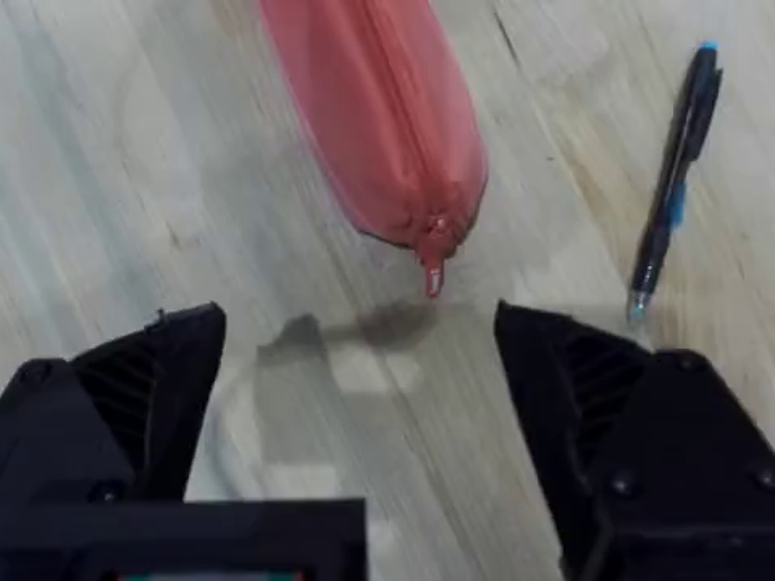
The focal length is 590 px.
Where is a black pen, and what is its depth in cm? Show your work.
Pixel: (674, 178)
Edges: (634, 319), (713, 41)
Size in pixels = √((713 - 634)² + (319 - 41)²) = 289 px
True size ≈ 14.5 cm
Distance = focal length · true size / size in pixels = 590 · 14.5 / 289 = 29.6 cm
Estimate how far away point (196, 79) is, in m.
0.330
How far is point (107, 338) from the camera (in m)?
0.337
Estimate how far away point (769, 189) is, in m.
0.303
